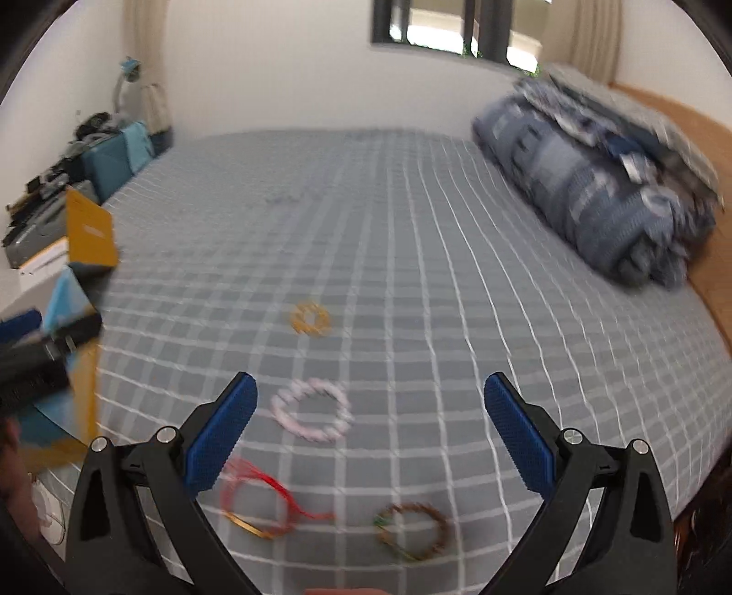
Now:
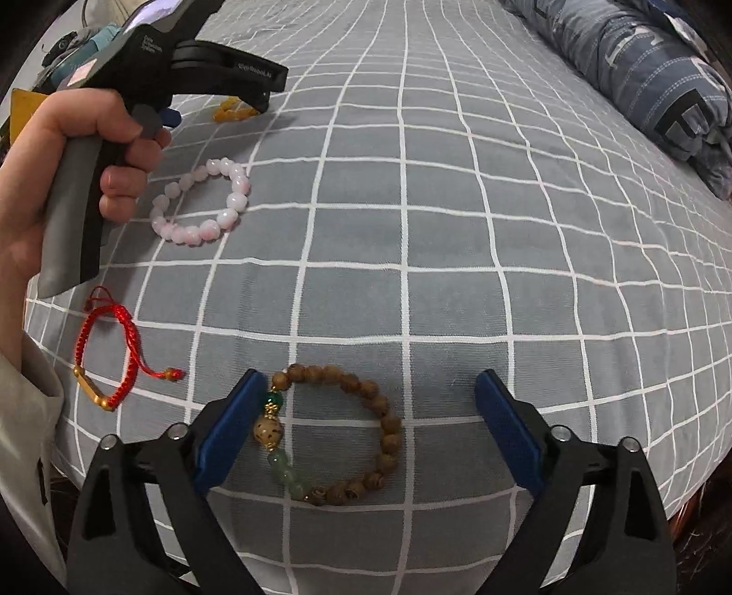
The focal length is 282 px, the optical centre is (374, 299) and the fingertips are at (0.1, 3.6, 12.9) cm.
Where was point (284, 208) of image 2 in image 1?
[376, 421]
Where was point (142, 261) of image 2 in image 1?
[278, 447]
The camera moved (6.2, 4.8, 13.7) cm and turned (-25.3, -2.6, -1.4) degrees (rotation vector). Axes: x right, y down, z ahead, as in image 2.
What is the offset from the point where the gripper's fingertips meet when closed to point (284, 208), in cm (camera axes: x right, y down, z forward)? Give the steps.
In image 1: (376, 421)
Lens distortion: small
Corrected for the turn = (376, 421) rotated by (25.3, 2.6, 1.4) degrees = (387, 290)
Shift in x = 387 - 284 = 103 px
Pixels from centre = 387 - 374 = 13 px
Depth = (focal length * move right - pixels from centre * move ahead) / shift = (282 * 6.2 - 13 * 13.7) / 103 = (1748.4 - 178.1) / 103 = 1570.3 / 103 = 15.2 cm
Right of the camera: about -5.2 cm
Down from the camera: about -5.3 cm
Offset = (right, down, depth) - fingertips = (-5.2, -5.3, 15.2) - (0.1, 3.6, 12.9) = (-5.3, -8.9, 2.3) cm
Is that point where the fingertips would close? no
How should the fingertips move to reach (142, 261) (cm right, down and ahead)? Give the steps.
In image 1: (278, 447)
Lens distortion: too large to triangulate
Depth by eye: about 12.9 cm
Right of the camera: about -14.3 cm
Down from the camera: about -2.4 cm
Offset = (right, down, depth) - fingertips = (-14.3, -2.4, 12.9) - (0.1, 3.6, 12.9) = (-14.4, -6.0, 0.0) cm
Is that point where the fingertips would close? no
